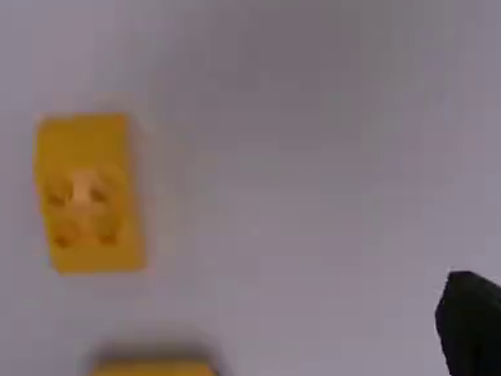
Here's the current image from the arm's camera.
In a straight line, how far is the yellow block at (89, 193) from the fingertips?
My estimate: 8.8 centimeters.

